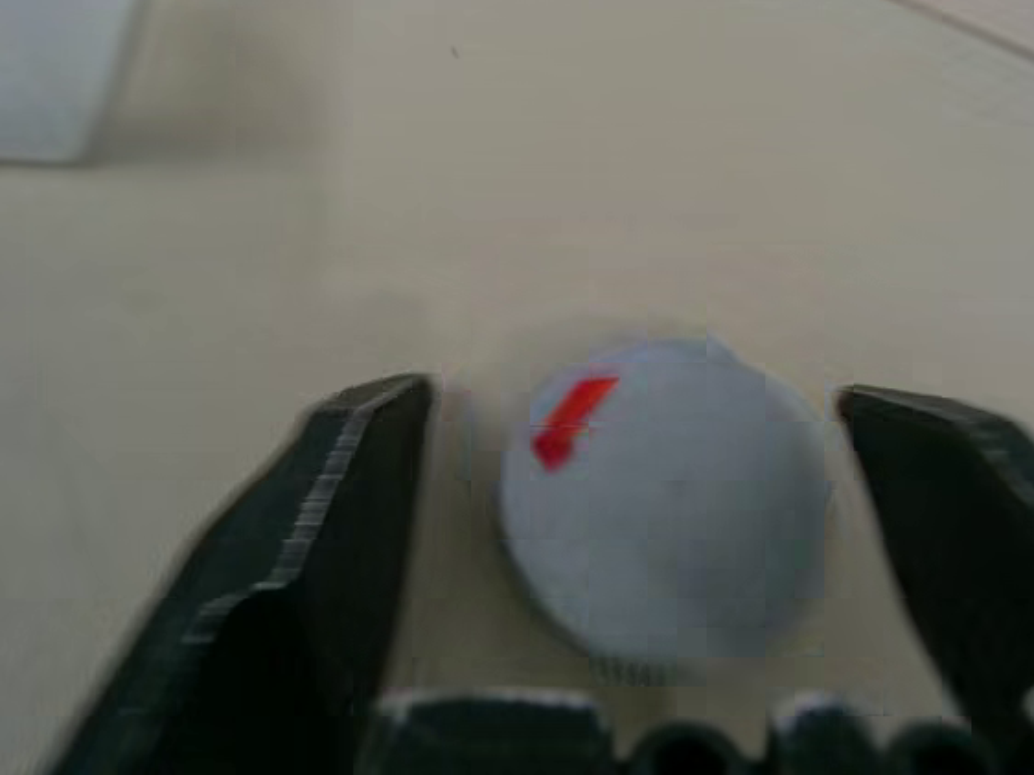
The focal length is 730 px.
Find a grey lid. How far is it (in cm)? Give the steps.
Position in the image: (663, 508)
Endpoints: (499, 502), (825, 502)
Apparent span = 825 - 499 = 326 px
Physical span ≈ 4.4 cm
Distance from the camera = focal length * physical span / apparent span = 730 * 4.4 / 326 = 9.9 cm
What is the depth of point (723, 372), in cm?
10.3
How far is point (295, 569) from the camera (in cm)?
5.9
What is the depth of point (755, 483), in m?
0.097
